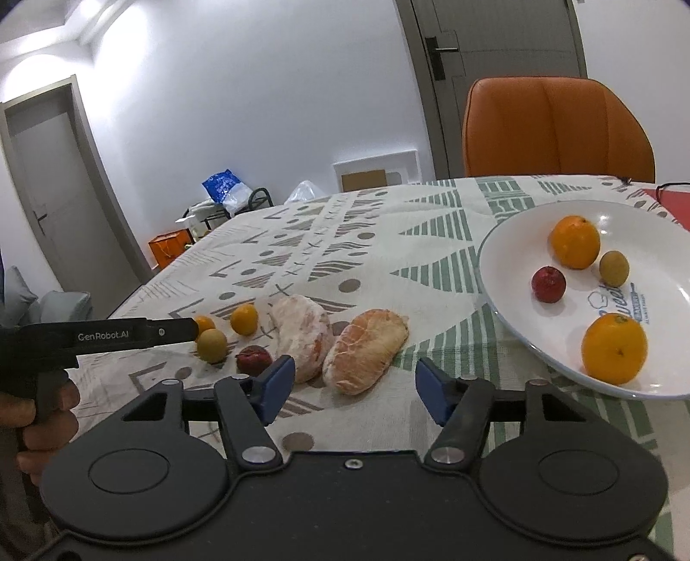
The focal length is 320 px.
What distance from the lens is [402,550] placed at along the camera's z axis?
34 mm

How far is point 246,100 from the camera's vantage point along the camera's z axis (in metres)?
1.578

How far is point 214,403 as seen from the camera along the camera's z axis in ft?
0.267

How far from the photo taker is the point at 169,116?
67.84 inches

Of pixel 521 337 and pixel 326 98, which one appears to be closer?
pixel 521 337

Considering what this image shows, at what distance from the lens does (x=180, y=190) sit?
2.061 meters

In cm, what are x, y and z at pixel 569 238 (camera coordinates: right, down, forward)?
(16.0, -3.5, 20.0)

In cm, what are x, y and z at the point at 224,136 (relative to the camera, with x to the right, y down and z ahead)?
(-81.1, -92.8, 174.5)

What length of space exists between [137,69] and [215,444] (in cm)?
260.5

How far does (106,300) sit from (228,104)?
1838 mm

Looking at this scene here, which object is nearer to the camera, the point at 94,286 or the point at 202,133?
the point at 202,133

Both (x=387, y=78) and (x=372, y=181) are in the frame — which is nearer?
(x=387, y=78)

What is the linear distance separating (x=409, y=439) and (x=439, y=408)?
64mm

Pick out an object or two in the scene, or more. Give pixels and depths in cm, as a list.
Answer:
- yellow-green fruit (211,344): 22.9 cm
- orange chair (556,130): 55.6 cm
- white plate (509,242): 21.9 cm
- dark red fruit (253,359): 20.4 cm

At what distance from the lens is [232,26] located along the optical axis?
129.9cm

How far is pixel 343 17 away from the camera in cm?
119.4

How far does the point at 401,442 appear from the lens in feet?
0.482

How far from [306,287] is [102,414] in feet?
0.744
